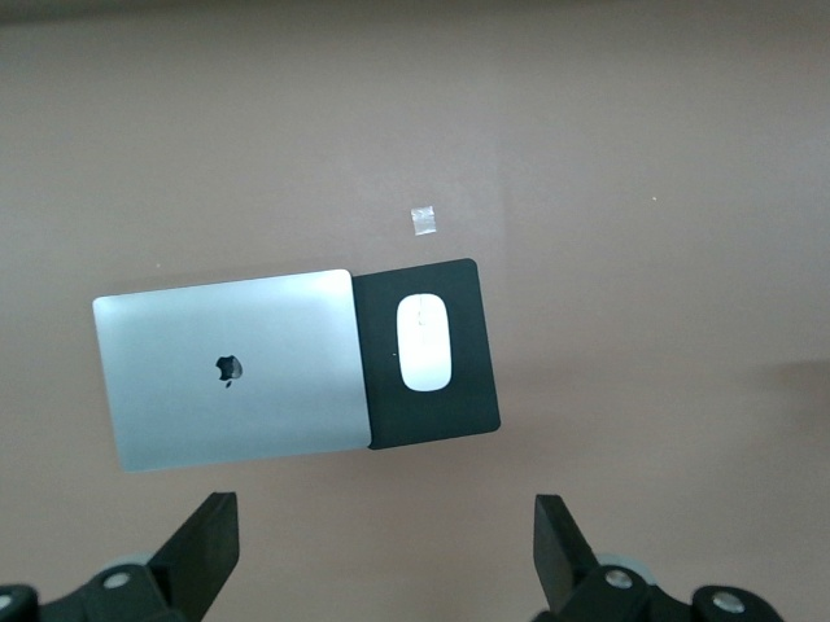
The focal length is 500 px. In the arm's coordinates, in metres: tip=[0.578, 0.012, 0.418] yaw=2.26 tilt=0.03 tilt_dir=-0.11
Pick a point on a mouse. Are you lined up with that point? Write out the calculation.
Mouse: at (424, 353)
Spot straight below the gripper: (418, 330)
Offset right in the picture: about 0.006 m
Offset up in the picture: about -0.027 m
Picture right, in the arm's axes = (cos(yaw), sin(yaw)) = (cos(2.26), sin(2.26)) = (-0.636, 0.772)
Picture up, in the arm's axes = (-sin(yaw), cos(yaw)) = (-0.772, -0.636)
Move = offset right * picture right + offset up * picture up = 0.006 * (-0.636, 0.772) + (-0.027) * (-0.772, -0.636) = (0.017, 0.022) m
Goal = tip + move = (0.578, 0.012) + (0.017, 0.022) = (0.595, 0.034) m
Distance to move = sqrt(0.017^2 + 0.022^2) = 0.028 m
Lined up (within 0.02 m)? 0.028 >= 0.02, so no
